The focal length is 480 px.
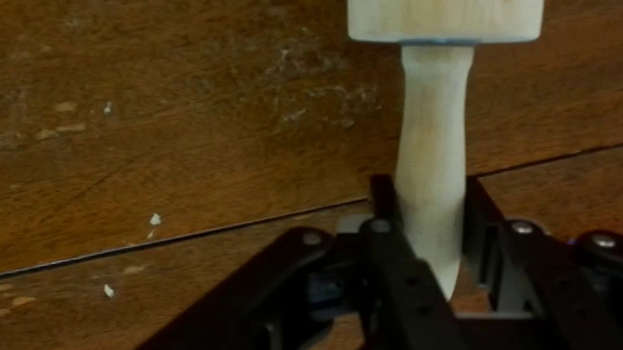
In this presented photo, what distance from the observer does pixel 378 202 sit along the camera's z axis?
0.146 m

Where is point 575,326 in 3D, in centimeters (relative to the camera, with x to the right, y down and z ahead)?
(4.6, 2.6, 8.2)

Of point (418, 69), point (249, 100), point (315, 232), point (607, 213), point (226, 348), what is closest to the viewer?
point (226, 348)

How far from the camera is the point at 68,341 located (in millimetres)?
226

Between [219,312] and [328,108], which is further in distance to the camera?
[328,108]

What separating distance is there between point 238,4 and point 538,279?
0.474 ft

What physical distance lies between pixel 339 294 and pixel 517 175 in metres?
0.125

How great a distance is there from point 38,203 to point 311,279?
14.7 cm

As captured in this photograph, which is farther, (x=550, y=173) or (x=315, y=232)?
(x=550, y=173)

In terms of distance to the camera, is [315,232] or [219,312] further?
[315,232]

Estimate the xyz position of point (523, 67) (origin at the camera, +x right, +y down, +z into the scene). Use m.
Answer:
(0.089, -0.045, 0.195)

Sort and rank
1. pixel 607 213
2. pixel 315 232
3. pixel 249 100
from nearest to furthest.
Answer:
1. pixel 315 232
2. pixel 249 100
3. pixel 607 213

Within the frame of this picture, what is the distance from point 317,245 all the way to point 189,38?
111 mm

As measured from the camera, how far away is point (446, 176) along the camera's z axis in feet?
0.485

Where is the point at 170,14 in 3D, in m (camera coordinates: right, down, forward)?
(-0.054, -0.062, 0.185)

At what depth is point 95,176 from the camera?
20.3cm

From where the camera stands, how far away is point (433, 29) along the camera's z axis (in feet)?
0.416

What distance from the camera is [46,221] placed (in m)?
0.208

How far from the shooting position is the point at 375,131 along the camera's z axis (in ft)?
0.659

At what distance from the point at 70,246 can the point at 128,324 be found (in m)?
0.044

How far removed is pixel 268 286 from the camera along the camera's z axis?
0.337 feet

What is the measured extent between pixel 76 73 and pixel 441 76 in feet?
0.459

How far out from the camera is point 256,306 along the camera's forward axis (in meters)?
0.097
